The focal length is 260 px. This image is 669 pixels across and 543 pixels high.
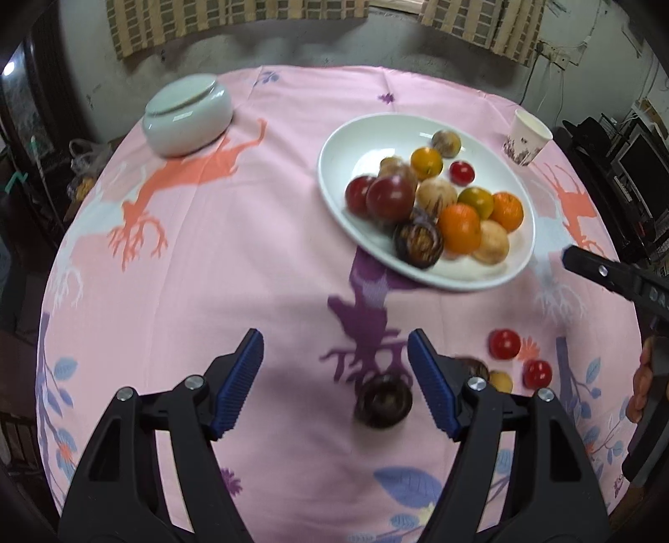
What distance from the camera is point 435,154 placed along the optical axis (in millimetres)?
252

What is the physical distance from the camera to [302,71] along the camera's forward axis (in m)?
0.400

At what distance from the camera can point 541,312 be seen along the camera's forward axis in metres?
0.213

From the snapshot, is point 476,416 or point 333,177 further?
point 333,177

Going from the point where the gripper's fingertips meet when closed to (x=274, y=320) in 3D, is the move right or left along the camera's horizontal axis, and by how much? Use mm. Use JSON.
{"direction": "left", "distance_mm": 48}

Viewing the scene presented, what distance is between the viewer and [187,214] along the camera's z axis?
0.786ft

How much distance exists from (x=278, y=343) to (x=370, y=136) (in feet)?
0.856

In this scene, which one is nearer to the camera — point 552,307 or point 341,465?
point 341,465

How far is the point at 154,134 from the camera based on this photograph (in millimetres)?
243

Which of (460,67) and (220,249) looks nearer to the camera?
(220,249)

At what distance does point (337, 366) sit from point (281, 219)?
5.71 inches

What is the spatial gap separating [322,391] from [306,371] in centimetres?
2.0

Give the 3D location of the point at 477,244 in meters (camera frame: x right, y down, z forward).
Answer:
(0.123, -0.018, 0.196)

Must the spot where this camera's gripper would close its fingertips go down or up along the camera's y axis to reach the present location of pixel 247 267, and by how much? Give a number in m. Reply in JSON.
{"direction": "up", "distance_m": 0.033}

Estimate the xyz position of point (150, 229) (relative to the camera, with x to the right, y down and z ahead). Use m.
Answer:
(-0.203, -0.040, 0.229)

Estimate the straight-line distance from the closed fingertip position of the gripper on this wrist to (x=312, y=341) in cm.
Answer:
7.1

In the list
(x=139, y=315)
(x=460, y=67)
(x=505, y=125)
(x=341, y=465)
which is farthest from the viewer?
(x=460, y=67)

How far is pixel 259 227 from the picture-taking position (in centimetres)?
23.7

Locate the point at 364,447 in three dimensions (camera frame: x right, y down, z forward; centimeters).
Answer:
(2.3, 13.8, 15.9)

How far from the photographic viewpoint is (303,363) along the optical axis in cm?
18.7

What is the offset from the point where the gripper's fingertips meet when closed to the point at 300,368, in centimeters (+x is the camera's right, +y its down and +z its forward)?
(-2.6, 4.4, 5.4)

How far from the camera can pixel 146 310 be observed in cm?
19.0

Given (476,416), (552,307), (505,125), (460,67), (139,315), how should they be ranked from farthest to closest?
(460,67) > (505,125) > (552,307) > (139,315) > (476,416)

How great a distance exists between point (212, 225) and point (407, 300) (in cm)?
19.9

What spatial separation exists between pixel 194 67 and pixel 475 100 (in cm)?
96.7

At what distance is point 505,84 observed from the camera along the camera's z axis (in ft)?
2.325

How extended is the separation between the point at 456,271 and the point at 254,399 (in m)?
0.208
